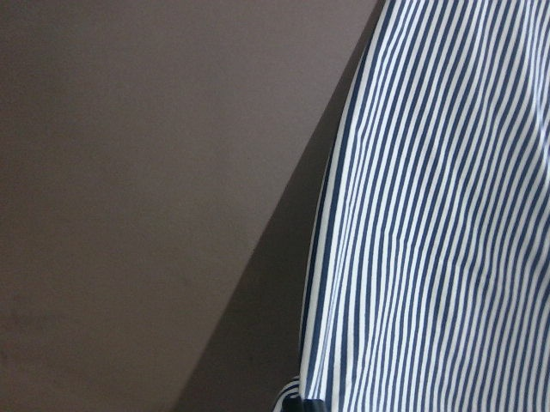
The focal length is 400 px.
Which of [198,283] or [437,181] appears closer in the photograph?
[198,283]

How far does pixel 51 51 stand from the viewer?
20.0cm

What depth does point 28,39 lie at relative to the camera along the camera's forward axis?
0.197 metres

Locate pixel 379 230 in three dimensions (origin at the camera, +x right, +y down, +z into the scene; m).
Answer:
(0.062, 0.013, 0.238)

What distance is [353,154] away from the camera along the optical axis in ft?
0.761

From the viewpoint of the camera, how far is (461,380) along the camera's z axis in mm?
259

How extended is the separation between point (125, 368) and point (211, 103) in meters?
0.146

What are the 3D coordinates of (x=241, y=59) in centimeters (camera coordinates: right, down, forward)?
(-2.0, -8.5, 22.7)

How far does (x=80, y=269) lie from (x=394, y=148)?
188 mm

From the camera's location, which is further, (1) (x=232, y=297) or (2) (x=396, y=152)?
(2) (x=396, y=152)

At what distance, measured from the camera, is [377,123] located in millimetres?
239

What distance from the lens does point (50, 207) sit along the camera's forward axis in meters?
0.197

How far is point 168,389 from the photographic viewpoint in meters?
0.207

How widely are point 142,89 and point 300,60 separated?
92 mm

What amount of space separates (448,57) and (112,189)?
0.706 feet

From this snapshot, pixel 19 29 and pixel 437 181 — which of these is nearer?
pixel 19 29

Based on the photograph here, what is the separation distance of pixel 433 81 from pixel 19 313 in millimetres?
263

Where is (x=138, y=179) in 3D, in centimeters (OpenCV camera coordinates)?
(-7.1, -1.5, 20.9)

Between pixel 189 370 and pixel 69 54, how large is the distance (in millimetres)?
174

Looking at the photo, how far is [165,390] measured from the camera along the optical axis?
20.7 centimetres

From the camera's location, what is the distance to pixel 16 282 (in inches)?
7.51
